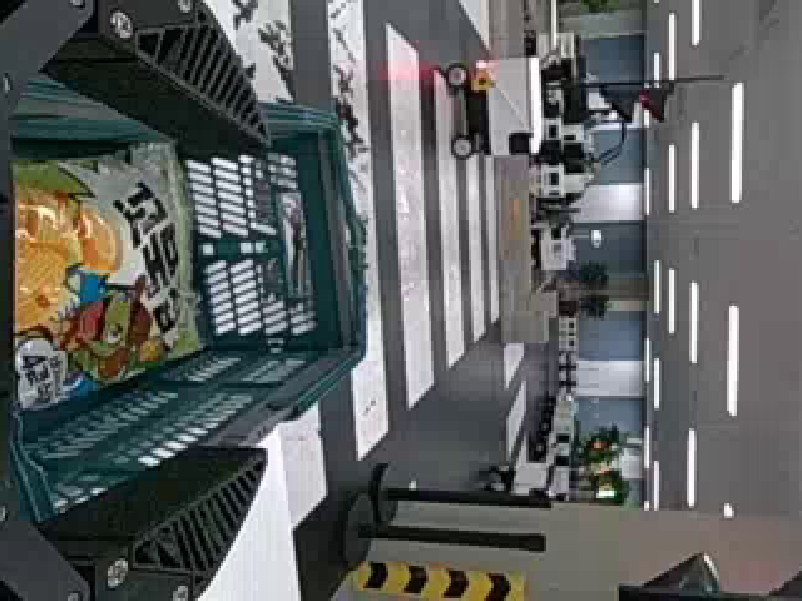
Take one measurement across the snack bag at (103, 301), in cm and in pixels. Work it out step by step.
True span ~ 14.3 cm
Edge pixels: (95, 164), (109, 384)
Span in pixels = sqrt((109 - 95)**2 + (384 - 164)**2) = 220 px
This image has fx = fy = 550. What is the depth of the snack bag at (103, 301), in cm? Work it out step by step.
Depth = focal length * true span / span in pixels = 550 * 14.3 / 220 = 35.8 cm
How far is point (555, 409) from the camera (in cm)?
1217.6
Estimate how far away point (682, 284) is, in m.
9.166
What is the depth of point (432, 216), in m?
3.818
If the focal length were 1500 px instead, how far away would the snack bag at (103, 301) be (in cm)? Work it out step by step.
Depth = focal length * true span / span in pixels = 1500 * 14.3 / 220 = 97.5 cm
